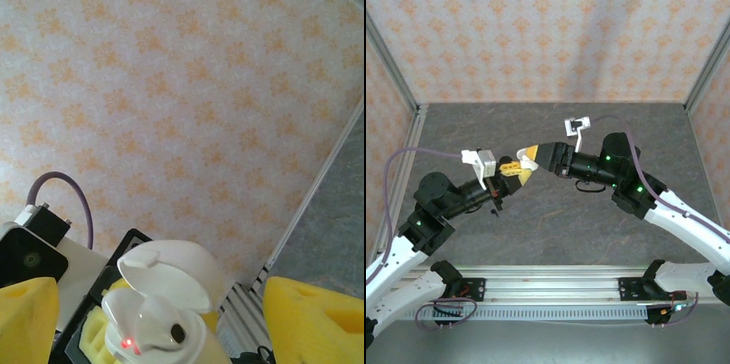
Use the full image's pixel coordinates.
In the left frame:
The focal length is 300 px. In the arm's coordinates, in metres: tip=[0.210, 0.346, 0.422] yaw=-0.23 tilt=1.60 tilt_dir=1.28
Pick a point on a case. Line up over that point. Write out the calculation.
Case: at (165, 345)
Spot straight below the gripper: (179, 299)
Offset right in the image ≈ -0.012 m
Offset up in the image ≈ -0.008 m
Image right, in the arm's axes = (cos(yaw), sin(yaw)) = (cos(-0.23), sin(-0.23)) = (0.974, -0.228)
Image up, in the arm's axes = (-sin(yaw), cos(yaw)) = (0.228, 0.974)
Move = offset right × image right + offset up × image up = -0.012 × (0.974, -0.228) + (-0.008) × (0.228, 0.974) = (-0.014, -0.005) m
Goal = tip + move = (0.210, 0.346) + (-0.014, -0.005) = (0.196, 0.341) m
Distance to move = √((-0.014)² + (-0.005)²) = 0.015 m
Already lined up (within 0.02 m)? 0.015 < 0.02, so yes
